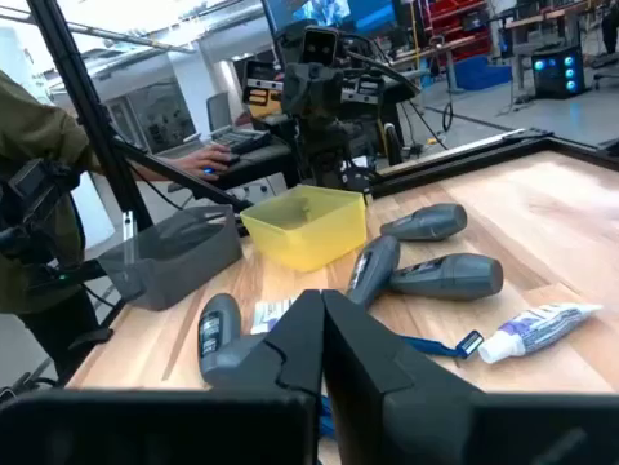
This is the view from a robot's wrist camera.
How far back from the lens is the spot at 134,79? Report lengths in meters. 4.488
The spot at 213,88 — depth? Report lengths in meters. 4.784
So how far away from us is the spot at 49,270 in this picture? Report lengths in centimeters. 79.3
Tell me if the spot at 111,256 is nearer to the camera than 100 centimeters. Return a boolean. true
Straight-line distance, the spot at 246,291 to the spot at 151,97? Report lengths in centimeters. 461.9
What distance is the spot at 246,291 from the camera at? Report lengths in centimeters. 56.9
